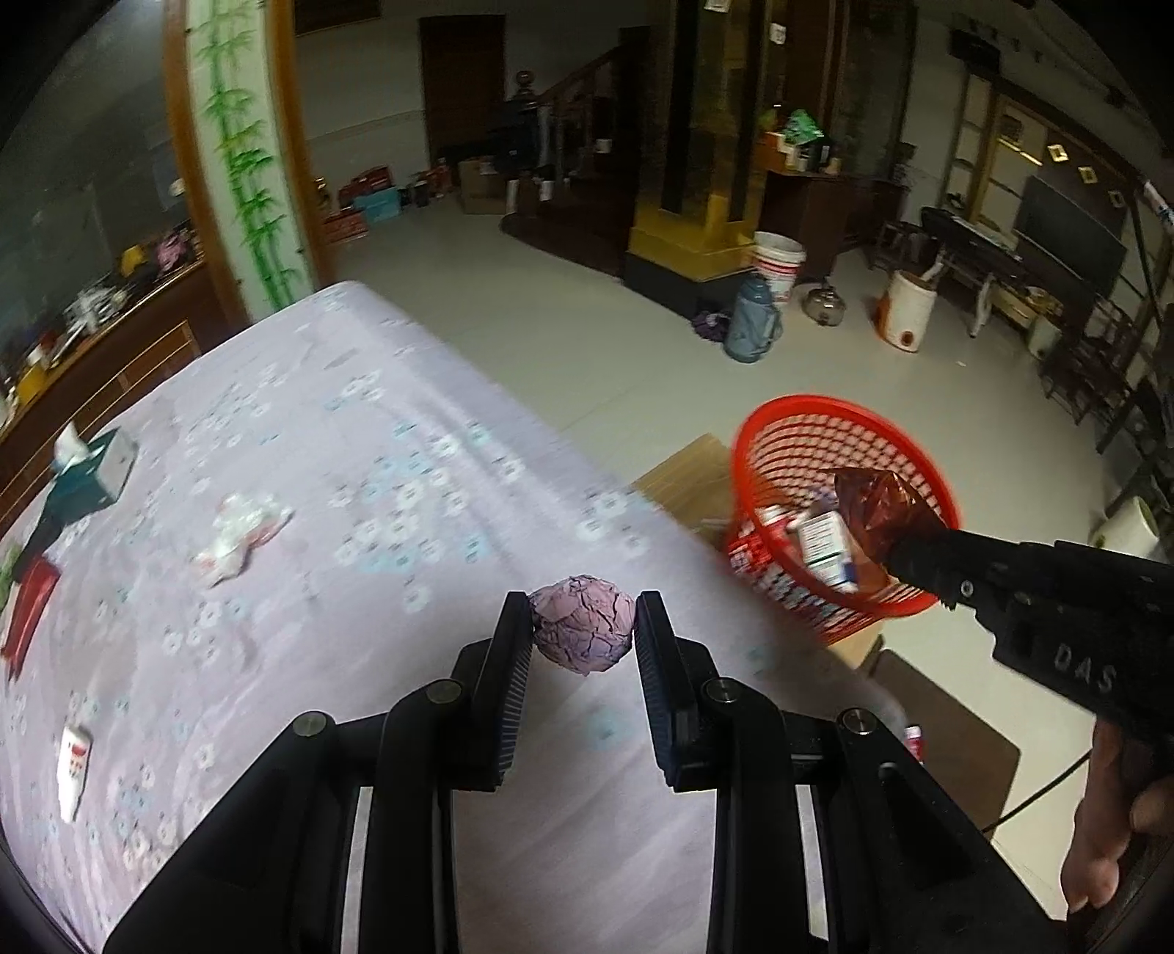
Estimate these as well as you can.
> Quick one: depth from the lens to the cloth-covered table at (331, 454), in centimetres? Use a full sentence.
From the lens, the cloth-covered table at (331, 454) is about 35.5 centimetres away.
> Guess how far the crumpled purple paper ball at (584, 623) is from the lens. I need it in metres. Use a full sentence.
The camera is separated from the crumpled purple paper ball at (584, 623) by 0.105 metres.
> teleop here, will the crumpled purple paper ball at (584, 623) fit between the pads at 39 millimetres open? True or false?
True.
